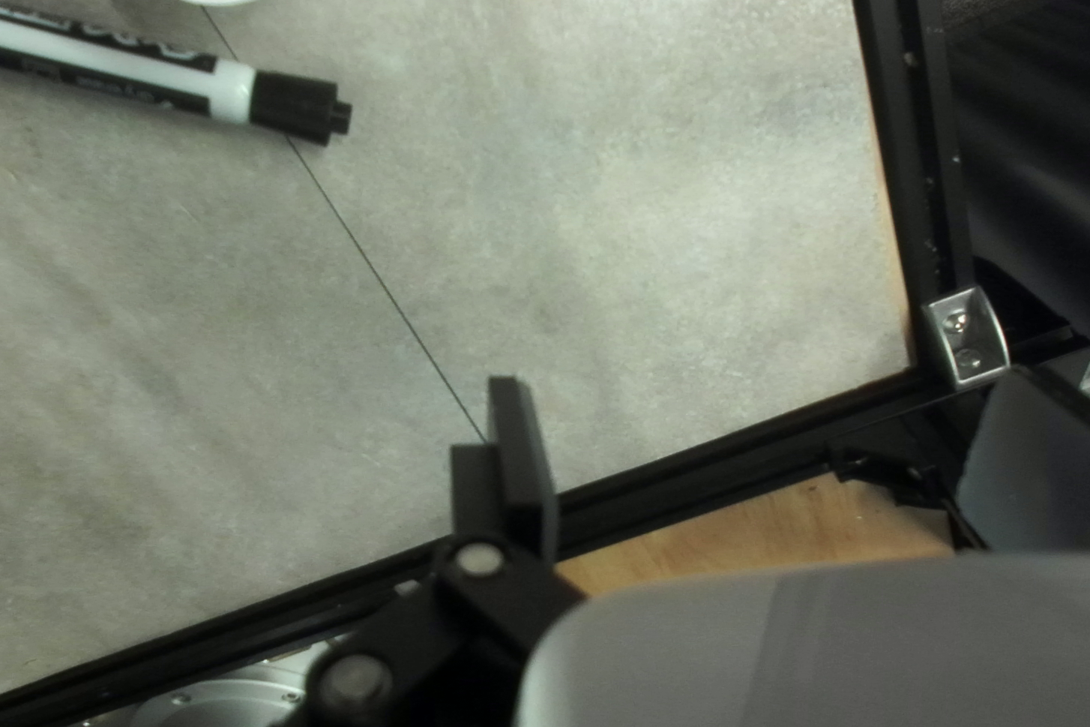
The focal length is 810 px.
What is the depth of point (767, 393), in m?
0.302
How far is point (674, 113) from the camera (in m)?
0.240
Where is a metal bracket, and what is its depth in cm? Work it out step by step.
Pixel: (971, 358)
Edges: (950, 295), (982, 383)
Span in the image = √((982 - 950)² + (383 - 295)²) = 94 px
Actual span ≈ 3.3 cm
Distance from the camera = focal length · actual span / span in the image = 810 · 3.3 / 94 = 28.4 cm
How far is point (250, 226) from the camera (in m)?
0.253
